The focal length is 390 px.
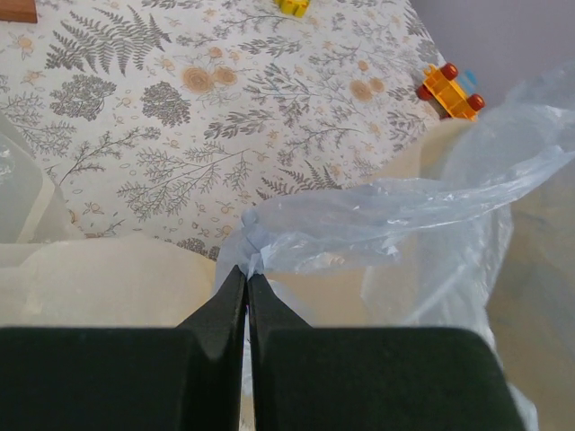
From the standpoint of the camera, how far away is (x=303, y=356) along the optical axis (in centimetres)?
3.3

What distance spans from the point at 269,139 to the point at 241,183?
0.079 meters

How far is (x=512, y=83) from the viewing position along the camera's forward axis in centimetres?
73.4

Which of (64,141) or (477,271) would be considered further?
(64,141)

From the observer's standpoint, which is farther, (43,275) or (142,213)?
(142,213)

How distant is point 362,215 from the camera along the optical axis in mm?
184

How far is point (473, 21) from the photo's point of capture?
2.470 ft

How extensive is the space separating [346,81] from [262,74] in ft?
0.471

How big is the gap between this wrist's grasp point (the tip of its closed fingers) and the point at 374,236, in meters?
0.066

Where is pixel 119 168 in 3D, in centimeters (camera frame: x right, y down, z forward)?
(-17.8, -5.0, 39.5)

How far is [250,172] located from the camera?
466mm

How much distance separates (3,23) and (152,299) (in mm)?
401

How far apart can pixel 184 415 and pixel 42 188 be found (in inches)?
9.38

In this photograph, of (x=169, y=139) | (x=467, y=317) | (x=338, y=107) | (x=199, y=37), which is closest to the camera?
(x=467, y=317)

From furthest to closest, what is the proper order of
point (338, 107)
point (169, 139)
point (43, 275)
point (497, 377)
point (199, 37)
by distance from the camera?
point (338, 107) → point (199, 37) → point (169, 139) → point (43, 275) → point (497, 377)

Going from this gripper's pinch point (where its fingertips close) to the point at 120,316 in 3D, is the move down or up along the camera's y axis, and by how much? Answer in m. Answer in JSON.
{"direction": "down", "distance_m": 0.027}

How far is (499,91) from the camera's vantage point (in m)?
0.754

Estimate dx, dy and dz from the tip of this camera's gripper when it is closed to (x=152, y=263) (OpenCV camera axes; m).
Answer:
(-0.059, 0.006, 0.059)

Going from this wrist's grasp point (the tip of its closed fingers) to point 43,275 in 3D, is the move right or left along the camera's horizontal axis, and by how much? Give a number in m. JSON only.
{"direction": "left", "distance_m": 0.088}

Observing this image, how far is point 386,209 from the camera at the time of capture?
185mm

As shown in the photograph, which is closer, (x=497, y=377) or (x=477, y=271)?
(x=497, y=377)

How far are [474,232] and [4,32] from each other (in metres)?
0.486

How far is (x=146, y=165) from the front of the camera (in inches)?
16.13

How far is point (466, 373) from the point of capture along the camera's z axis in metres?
0.033

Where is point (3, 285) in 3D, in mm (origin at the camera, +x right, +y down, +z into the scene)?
(-111, 28, 140)

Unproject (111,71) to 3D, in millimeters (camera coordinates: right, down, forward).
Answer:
(-204, -167, 431)
